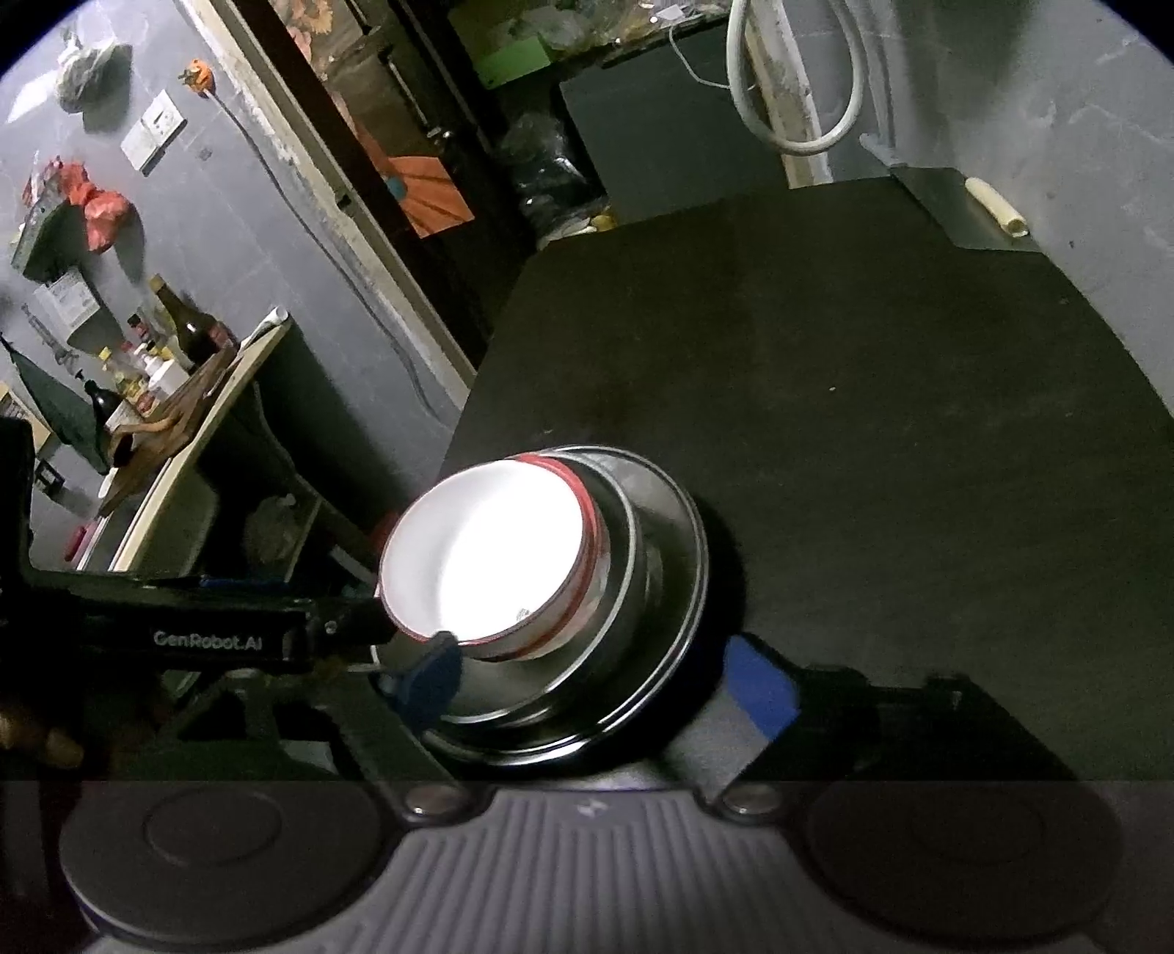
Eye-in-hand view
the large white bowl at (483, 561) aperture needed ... 8cm
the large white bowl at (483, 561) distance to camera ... 20cm
